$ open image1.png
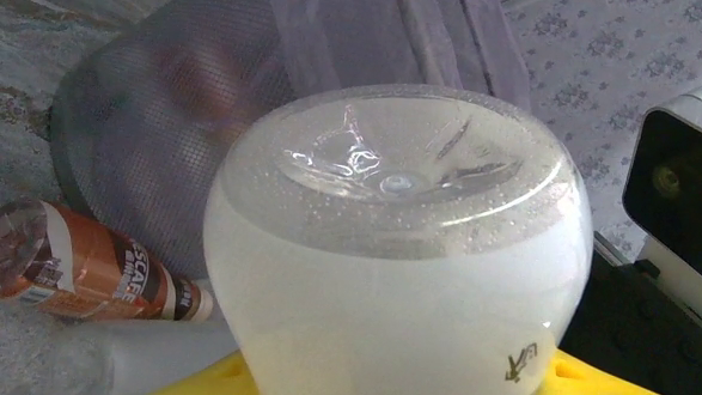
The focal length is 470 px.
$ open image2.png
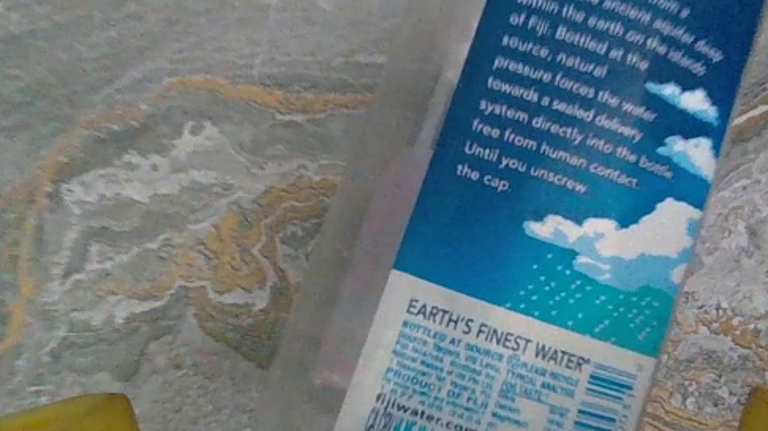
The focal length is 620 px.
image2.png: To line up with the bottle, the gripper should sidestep right.
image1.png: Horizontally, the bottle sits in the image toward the left.
